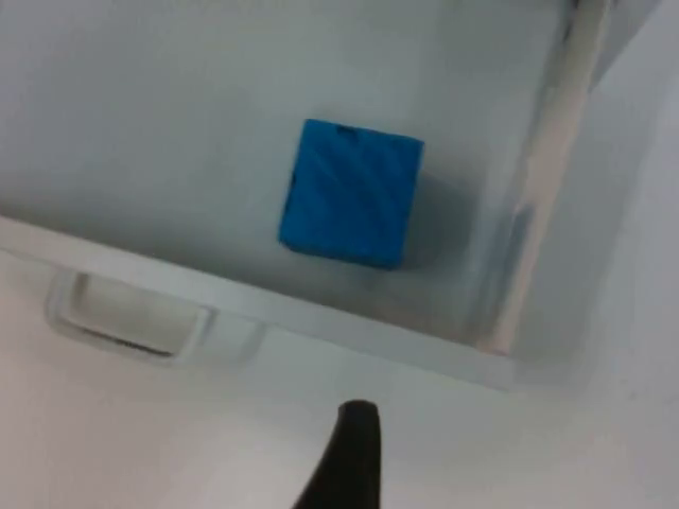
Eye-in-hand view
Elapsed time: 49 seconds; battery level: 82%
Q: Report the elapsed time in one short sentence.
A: The elapsed time is 49 seconds.
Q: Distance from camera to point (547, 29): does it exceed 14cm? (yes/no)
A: Yes.
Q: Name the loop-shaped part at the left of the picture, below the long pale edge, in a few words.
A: A white handle
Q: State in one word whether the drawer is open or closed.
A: Open
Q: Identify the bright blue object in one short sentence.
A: It is a block.
